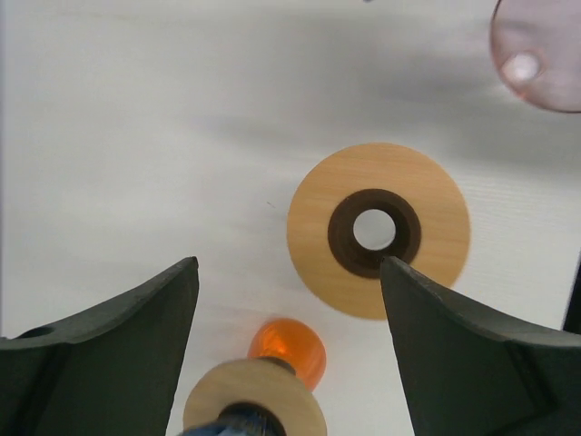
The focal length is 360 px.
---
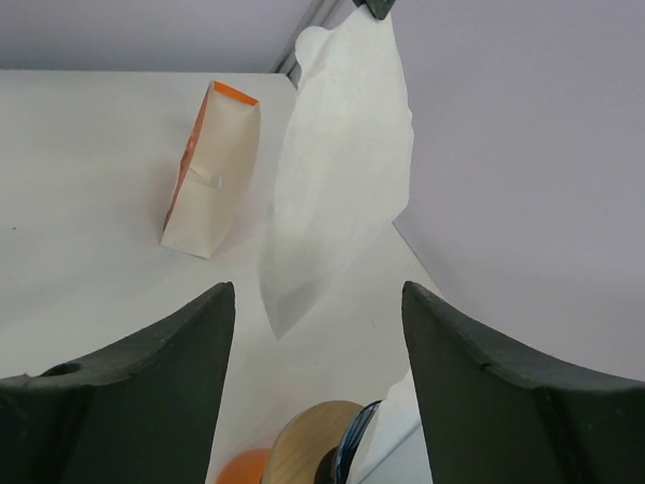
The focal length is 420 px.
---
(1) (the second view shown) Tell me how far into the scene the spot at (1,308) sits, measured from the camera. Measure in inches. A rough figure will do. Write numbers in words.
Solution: Thirteen inches
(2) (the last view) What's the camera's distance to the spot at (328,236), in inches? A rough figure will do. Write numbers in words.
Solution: Eight inches
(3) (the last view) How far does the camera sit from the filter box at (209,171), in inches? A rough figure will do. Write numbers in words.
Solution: Seventeen inches
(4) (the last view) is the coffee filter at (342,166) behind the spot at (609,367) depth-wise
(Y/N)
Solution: N
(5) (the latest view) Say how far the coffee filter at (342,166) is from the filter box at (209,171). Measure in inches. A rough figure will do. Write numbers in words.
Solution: Eleven inches
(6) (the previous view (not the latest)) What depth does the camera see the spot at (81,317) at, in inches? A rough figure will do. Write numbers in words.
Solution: Three inches
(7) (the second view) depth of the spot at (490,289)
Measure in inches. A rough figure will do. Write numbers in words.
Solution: Twenty-six inches
